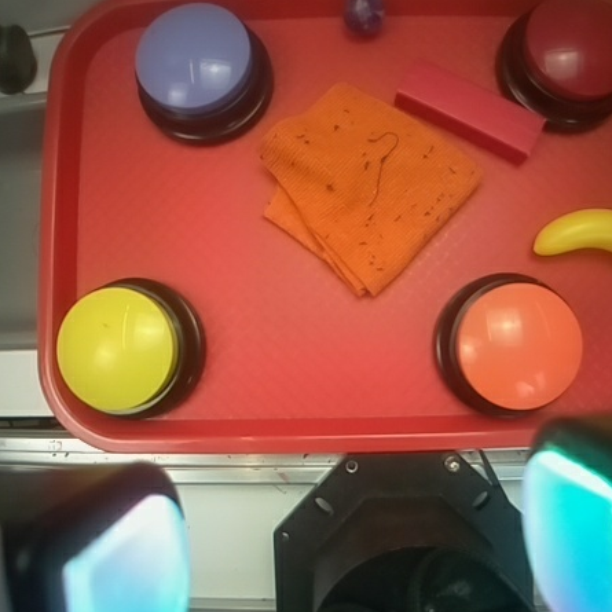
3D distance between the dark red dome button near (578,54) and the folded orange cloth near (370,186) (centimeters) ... 15.0
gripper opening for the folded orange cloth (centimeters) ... 11.3
